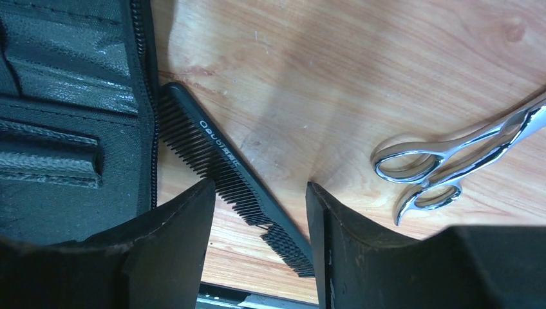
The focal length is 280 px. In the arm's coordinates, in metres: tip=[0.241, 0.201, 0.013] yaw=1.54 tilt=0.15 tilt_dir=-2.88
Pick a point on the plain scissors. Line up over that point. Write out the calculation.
Plain scissors: at (507, 131)
Where the gripper would land: (259, 186)
Gap right in the image ≈ 0.106 m
Gap up in the image ≈ 0.040 m
Image right, in the arm's axes = (cos(yaw), sin(yaw)) = (cos(1.54), sin(1.54)) = (0.031, 1.000)
Image up, in the arm's axes = (-sin(yaw), cos(yaw)) = (-1.000, 0.031)
Move = gap right × image right + gap up × image up = 0.106 × (0.031, 1.000) + 0.040 × (-1.000, 0.031) = (-0.037, 0.107) m
Target = tip + move = (0.241, 0.201) + (-0.037, 0.107) = (0.204, 0.308) m
Distance to move = √((-0.037)² + 0.107²) = 0.113 m
Already lined up (within 0.02 m)? 0.113 ≥ 0.02, so no
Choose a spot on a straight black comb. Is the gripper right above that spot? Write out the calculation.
Straight black comb: at (190, 133)
Where the gripper would land: (259, 186)
Gap right in the image ≈ -0.030 m
Gap up in the image ≈ 0.036 m
Image right, in the arm's axes = (cos(yaw), sin(yaw)) = (cos(1.54), sin(1.54)) = (0.031, 1.000)
Image up, in the arm's axes = (-sin(yaw), cos(yaw)) = (-1.000, 0.031)
Move = gap right × image right + gap up × image up = -0.030 × (0.031, 1.000) + 0.036 × (-1.000, 0.031) = (-0.037, -0.029) m
Target = tip + move = (0.241, 0.201) + (-0.037, -0.029) = (0.204, 0.172) m
Distance to move = √((-0.037)² + (-0.029)²) = 0.047 m
Lined up (within 0.02 m)? 0.047 ≥ 0.02, so no
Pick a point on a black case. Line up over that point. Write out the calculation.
Black case: at (78, 64)
Where the gripper would land: (259, 186)
Gap right in the image ≈ -0.065 m
Gap up in the image ≈ 0.070 m
Image right, in the arm's axes = (cos(yaw), sin(yaw)) = (cos(1.54), sin(1.54)) = (0.031, 1.000)
Image up, in the arm's axes = (-sin(yaw), cos(yaw)) = (-1.000, 0.031)
Move = gap right × image right + gap up × image up = -0.065 × (0.031, 1.000) + 0.070 × (-1.000, 0.031) = (-0.072, -0.063) m
Target = tip + move = (0.241, 0.201) + (-0.072, -0.063) = (0.169, 0.138) m
Distance to move = √((-0.072)² + (-0.063)²) = 0.096 m
Already lined up (within 0.02 m)? 0.096 ≥ 0.02, so no
